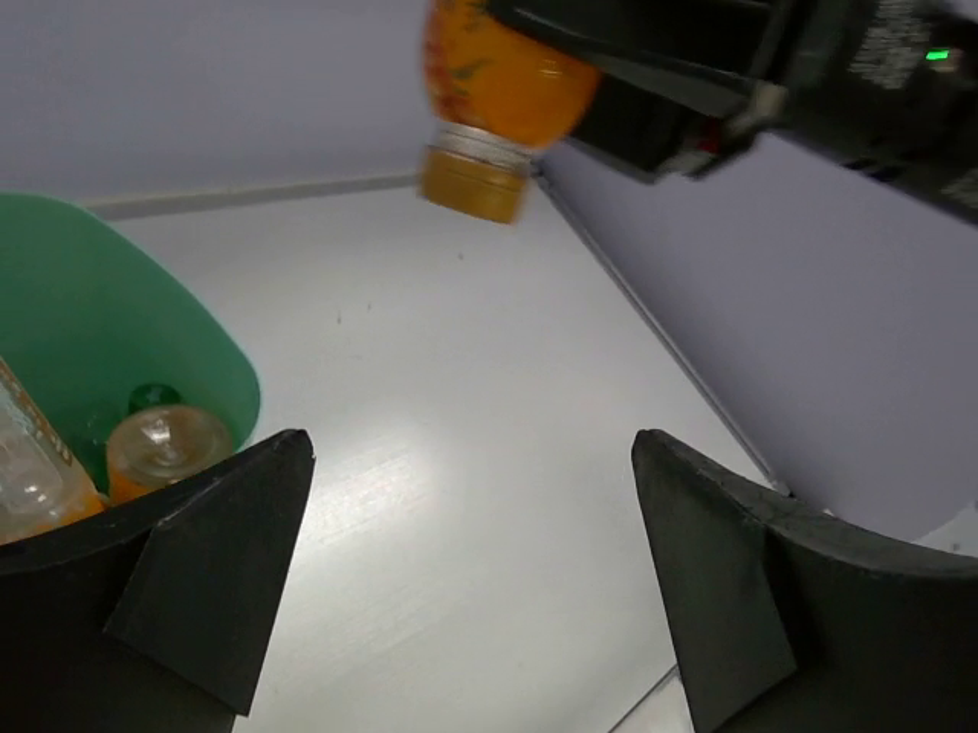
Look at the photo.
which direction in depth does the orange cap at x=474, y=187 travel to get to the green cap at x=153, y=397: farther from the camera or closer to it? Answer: farther
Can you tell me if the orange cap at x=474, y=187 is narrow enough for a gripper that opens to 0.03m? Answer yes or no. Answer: yes
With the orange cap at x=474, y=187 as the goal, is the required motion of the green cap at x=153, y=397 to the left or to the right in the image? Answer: right
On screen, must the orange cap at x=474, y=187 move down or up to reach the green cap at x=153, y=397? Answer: down
